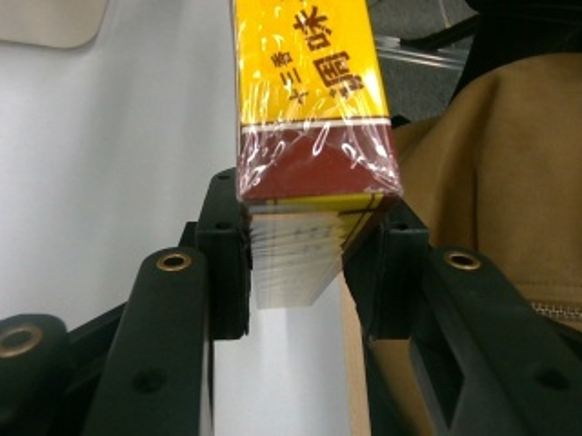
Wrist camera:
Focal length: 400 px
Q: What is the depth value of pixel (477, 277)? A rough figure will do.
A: 7cm
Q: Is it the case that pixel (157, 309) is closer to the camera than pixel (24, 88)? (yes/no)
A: yes
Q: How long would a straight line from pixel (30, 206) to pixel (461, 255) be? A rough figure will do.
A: 22cm
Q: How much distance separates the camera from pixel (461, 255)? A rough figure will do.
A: 8cm
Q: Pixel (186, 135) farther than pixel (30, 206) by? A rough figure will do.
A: 4cm
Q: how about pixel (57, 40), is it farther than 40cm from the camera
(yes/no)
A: no
